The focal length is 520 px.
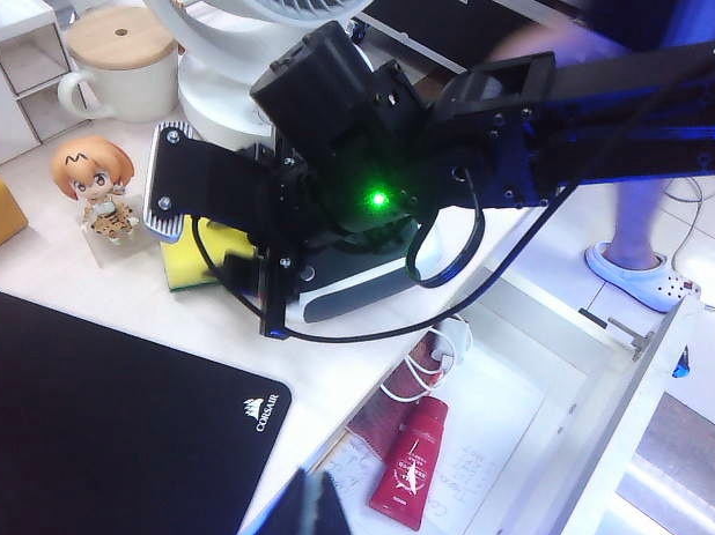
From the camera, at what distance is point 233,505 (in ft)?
1.156

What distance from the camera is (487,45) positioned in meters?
1.725

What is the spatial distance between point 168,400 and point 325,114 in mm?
247

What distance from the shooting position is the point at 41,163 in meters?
0.524

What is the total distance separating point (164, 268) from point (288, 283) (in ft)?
0.497

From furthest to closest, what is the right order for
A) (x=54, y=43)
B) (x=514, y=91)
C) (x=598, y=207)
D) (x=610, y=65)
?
1. (x=598, y=207)
2. (x=54, y=43)
3. (x=514, y=91)
4. (x=610, y=65)

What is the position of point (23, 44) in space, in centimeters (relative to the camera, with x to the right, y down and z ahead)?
(-29.6, -19.9, 47.1)

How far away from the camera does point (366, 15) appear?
2022 mm

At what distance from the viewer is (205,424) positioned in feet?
1.253

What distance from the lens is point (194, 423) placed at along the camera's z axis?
38.2 centimetres

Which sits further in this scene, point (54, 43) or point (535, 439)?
point (535, 439)

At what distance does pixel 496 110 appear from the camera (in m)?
0.239

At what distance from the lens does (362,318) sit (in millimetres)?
448

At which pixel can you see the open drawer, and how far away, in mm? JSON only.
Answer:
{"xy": [544, 393], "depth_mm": 597}

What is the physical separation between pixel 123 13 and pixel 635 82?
0.518m

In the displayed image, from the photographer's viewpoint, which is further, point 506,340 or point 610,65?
point 506,340

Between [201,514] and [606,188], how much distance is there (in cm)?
170.5

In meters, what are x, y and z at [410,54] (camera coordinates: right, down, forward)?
(0.205, -0.827, 2.047)
